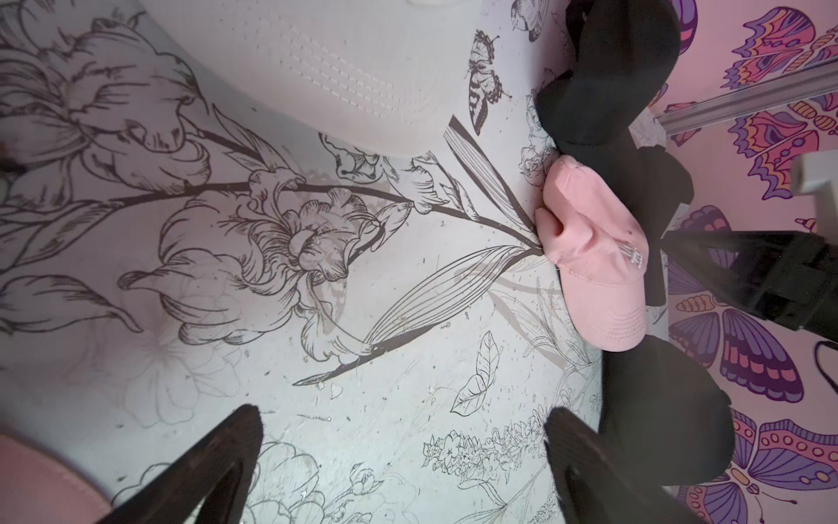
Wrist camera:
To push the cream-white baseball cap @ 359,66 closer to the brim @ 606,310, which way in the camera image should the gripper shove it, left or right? right
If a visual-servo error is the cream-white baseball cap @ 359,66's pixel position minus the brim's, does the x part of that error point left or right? left
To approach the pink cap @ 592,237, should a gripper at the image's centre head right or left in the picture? right
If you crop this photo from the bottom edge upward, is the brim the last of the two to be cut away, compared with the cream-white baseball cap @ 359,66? no
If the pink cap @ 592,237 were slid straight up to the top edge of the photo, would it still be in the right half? yes
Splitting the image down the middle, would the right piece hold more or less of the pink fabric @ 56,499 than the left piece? less
